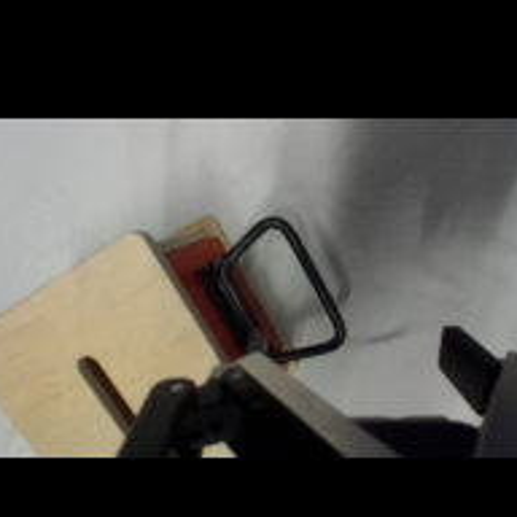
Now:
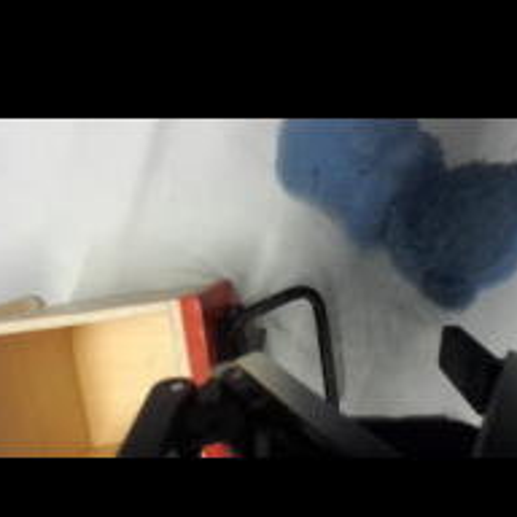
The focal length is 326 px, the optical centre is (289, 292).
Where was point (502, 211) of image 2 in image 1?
out of view
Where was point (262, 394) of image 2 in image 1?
on the gripper
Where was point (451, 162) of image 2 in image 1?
out of view
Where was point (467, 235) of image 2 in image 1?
out of view
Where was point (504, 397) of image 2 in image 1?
on the gripper
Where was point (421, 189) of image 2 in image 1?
out of view
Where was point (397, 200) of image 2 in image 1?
out of view
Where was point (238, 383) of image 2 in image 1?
on the gripper
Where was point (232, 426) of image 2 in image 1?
on the gripper
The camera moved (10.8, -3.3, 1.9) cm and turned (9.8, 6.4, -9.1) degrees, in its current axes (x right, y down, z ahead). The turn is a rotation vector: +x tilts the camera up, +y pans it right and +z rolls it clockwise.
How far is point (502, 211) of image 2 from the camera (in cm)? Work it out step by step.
Match in image 1: out of view, so can't triangulate
Depth ≈ 15.8 cm
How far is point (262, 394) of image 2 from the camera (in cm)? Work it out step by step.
Match in image 1: it moves with the camera, so can't triangulate
Depth ≈ 9.6 cm
